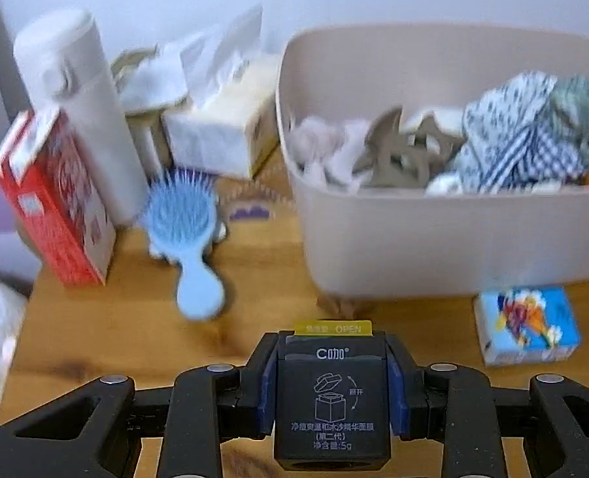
Along the camera's viewing axis, the beige bin seen at <484, 219> is 0.25 m out.
Between the wooden table seen at <269, 271> and the small black box seen at <330, 409>, the lens is nearest to the small black box.
Comparing how far the tissue box seen at <219, 121> and the spot at <234, 457> are from the camera, the nearer is the spot at <234, 457>.
A string stretched from the white flask seen at <83, 108> to the wooden table seen at <269, 271> would measure 0.18 m.
The depth gap between the spot at <291, 411> and the farther blue hairbrush seen at <190, 245> is 0.24 m.
